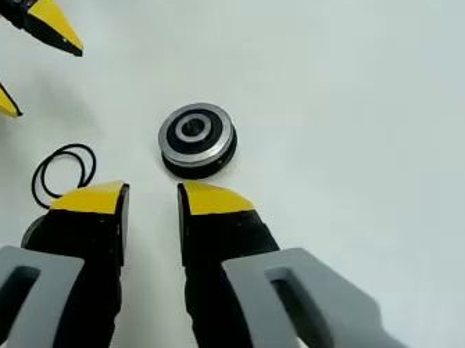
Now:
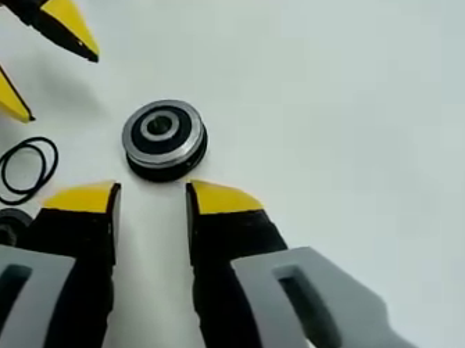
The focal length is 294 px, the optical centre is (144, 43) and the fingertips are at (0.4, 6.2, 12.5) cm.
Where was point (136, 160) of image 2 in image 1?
[172, 160]
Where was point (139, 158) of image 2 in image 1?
[175, 158]
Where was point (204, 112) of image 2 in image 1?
[231, 114]
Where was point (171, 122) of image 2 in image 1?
[203, 124]
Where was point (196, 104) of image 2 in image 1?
[223, 106]
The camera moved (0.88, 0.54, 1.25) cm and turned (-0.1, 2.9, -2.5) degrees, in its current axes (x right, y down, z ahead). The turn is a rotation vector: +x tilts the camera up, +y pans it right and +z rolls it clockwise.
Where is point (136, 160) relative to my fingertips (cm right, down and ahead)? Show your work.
Same point in image 1: (172, 160)
Lens distortion: too large to triangulate
Depth by eye: about 13.4 cm
Right of the camera: about -0.4 cm
Down from the camera: about 5.6 cm
Offset = (right, down, depth) - fingertips = (-0.4, 5.6, 13.4) - (0.4, 6.2, 12.5) = (-0.8, -0.6, 0.9) cm
Between the fingers? maybe
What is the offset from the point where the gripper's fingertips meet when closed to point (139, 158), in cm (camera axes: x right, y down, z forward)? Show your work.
Same point in image 1: (175, 158)
Lens distortion: too large to triangulate
Depth by eye: about 13.2 cm
Right of the camera: about -0.2 cm
Down from the camera: about 5.5 cm
Offset = (right, down, depth) - fingertips = (-0.2, 5.5, 13.2) - (0.4, 6.2, 12.5) = (-0.6, -0.7, 0.7) cm
Between the fingers? maybe
